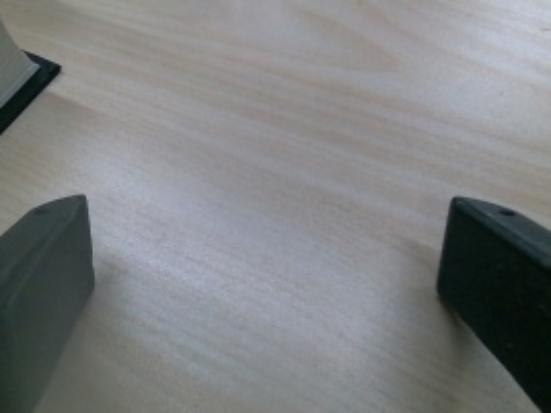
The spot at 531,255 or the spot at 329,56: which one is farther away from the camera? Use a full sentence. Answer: Of the pair the spot at 531,255 and the spot at 329,56, the one farther out is the spot at 329,56.
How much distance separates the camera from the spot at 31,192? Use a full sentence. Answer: The camera sees the spot at 31,192 at a depth of 109mm.
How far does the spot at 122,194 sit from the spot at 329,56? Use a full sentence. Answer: The spot at 122,194 lies at a distance from the spot at 329,56 of about 76mm.
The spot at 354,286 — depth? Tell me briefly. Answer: The camera is separated from the spot at 354,286 by 106mm.
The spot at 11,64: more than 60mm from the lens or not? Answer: yes
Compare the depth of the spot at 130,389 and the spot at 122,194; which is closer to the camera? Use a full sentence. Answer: Between the spot at 122,194 and the spot at 130,389, the nearer to the camera turns out to be the spot at 130,389.
